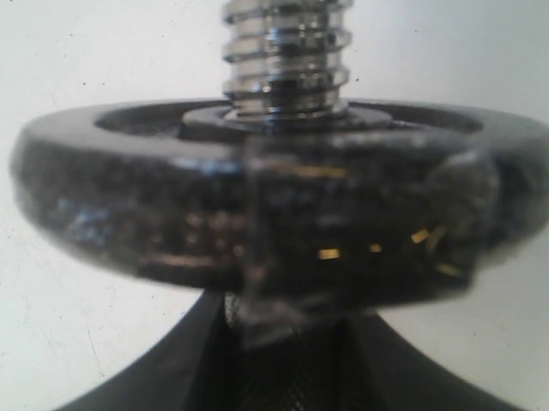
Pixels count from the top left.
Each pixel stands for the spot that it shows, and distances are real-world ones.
From point (239, 390) to point (368, 359) it is 1.1 inches.
From point (340, 324) to point (250, 358) it is 0.8 inches.
From point (184, 386) to point (65, 393) it is 6.5 inches.
The depth gap between point (184, 386) and the farther point (65, 393) is 5.1 inches.
Point (239, 390) is at a depth of 3.3 inches.
